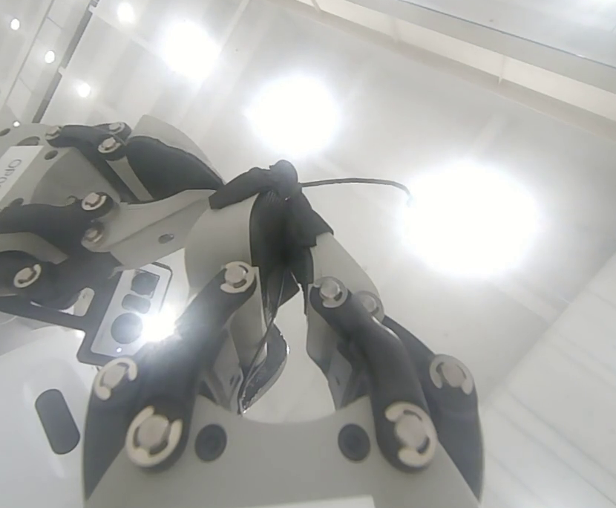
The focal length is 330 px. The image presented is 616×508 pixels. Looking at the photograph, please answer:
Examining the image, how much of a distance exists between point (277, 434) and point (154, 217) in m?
0.08

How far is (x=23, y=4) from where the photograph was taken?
4503 millimetres

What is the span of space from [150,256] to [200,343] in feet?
0.21

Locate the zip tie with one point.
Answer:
(353, 181)

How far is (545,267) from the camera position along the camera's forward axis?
405.8cm

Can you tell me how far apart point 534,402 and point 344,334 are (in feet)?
17.25

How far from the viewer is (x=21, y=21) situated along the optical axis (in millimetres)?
4559

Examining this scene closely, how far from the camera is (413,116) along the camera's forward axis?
3.97 metres

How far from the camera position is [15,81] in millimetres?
4765

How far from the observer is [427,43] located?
11.552ft

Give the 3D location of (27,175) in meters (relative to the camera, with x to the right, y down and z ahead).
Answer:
(-0.110, -0.031, 0.120)

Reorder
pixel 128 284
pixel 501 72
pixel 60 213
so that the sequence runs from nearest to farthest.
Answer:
pixel 60 213 < pixel 128 284 < pixel 501 72

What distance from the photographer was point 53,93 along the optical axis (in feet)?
15.87

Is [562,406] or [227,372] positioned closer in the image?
[227,372]

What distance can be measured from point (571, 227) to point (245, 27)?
4.83m

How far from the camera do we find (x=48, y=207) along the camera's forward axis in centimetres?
11.2

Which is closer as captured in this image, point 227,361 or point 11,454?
point 227,361

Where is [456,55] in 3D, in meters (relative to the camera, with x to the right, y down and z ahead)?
(1.642, -2.225, 3.471)
